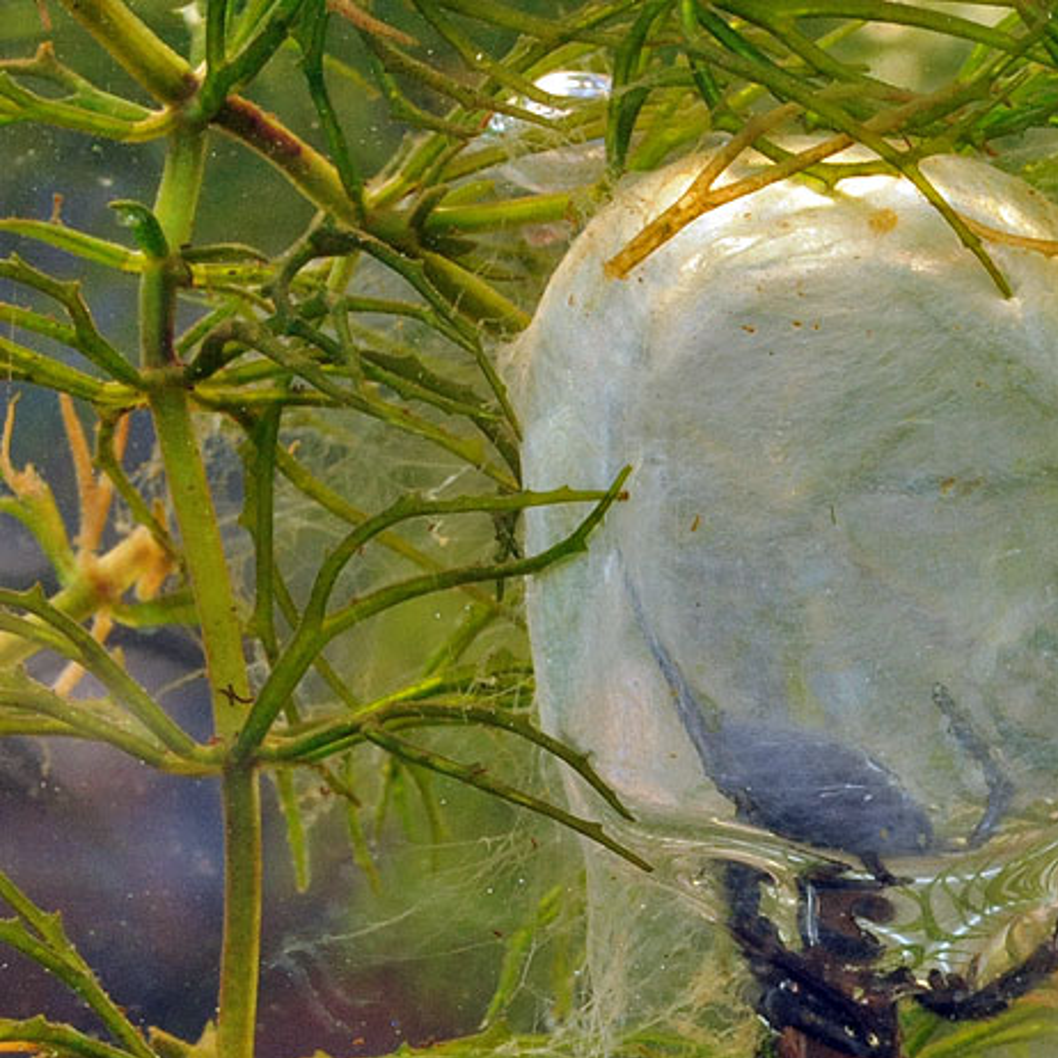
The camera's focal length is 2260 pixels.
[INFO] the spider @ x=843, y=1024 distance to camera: 6.5 centimeters.
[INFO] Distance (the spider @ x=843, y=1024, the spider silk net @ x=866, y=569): 1.5 centimeters.
